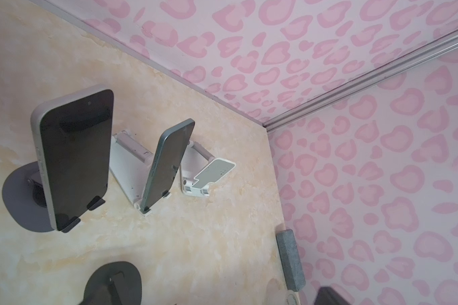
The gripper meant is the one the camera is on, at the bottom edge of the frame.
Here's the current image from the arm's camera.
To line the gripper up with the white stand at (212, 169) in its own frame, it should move 0.001 m to the left and 0.107 m down.
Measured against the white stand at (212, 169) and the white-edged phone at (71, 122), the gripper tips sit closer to the white-edged phone.
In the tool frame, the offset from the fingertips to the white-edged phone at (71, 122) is 0.110 m to the left, 0.040 m up and 0.110 m forward.
